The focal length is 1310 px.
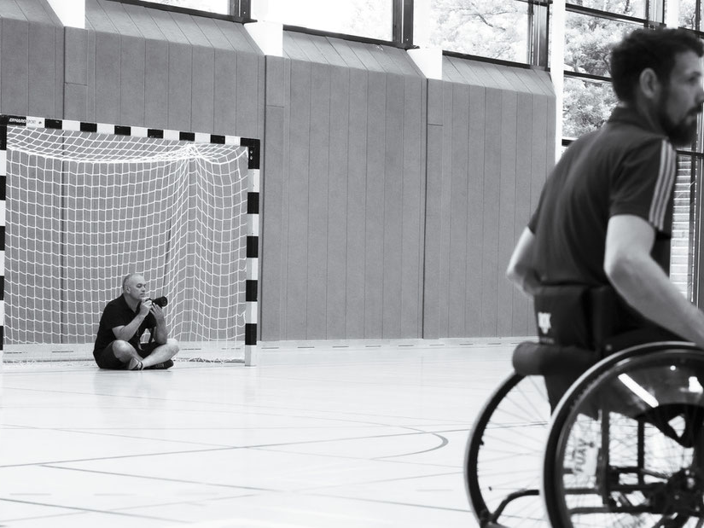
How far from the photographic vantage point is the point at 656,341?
117 inches

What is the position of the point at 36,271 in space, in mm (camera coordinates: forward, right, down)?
(13931, -3342, 81)

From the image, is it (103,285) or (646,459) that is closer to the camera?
(646,459)

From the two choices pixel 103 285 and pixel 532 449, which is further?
pixel 103 285

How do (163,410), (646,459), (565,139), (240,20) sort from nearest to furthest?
(646,459) → (163,410) → (240,20) → (565,139)

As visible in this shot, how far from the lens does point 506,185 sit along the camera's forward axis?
1899 cm

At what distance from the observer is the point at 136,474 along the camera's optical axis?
4998 millimetres

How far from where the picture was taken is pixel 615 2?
20.7 meters

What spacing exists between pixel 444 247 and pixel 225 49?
439 centimetres

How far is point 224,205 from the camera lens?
15.5 metres

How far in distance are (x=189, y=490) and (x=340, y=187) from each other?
12.4 m

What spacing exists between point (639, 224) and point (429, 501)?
1.87 m

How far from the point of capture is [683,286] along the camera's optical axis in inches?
888

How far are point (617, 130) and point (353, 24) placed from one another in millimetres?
14794

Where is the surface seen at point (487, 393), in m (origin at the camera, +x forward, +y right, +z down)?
(9.58, 1.00, 0.95)

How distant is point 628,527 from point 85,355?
11.3 m

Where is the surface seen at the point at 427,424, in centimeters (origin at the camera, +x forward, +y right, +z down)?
(714, 41, 88)

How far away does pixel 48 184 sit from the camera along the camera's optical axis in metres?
14.1

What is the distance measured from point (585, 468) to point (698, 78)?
0.98 metres

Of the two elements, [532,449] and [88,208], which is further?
[88,208]

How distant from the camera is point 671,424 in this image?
2.86 m

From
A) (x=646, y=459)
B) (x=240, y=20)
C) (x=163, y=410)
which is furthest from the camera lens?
(x=240, y=20)

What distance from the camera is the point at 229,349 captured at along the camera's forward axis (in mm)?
15290
